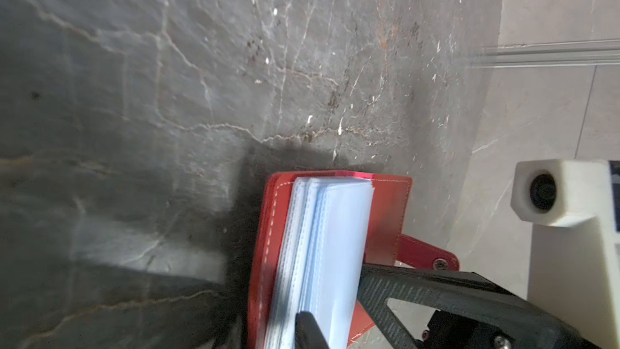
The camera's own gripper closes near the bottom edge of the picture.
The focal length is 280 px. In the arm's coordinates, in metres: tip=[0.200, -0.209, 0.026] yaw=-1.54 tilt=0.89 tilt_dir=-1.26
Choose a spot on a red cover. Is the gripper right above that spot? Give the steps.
Red cover: pixel (261, 269)
Going straight down, the gripper lands at: (268, 337)
Error right in the image: about 0.000 m
Error up in the image: about 0.023 m
Image right, in the arm's axes = (cos(yaw), sin(yaw)) = (cos(-1.54), sin(-1.54)) = (0.031, -1.000)
Image up, in the arm's axes = (-sin(yaw), cos(yaw)) = (1.000, 0.031)
Move = error right * image right + error up * image up = 0.000 * (0.031, -1.000) + 0.023 * (1.000, 0.031) = (0.023, 0.001) m
New position = tip + move = (0.200, -0.209) + (0.023, 0.001) = (0.223, -0.208) m
Distance to move = sqrt(0.023^2 + 0.001^2) = 0.023 m
Lined up (within 0.02 m)? 0.023 >= 0.02, so no
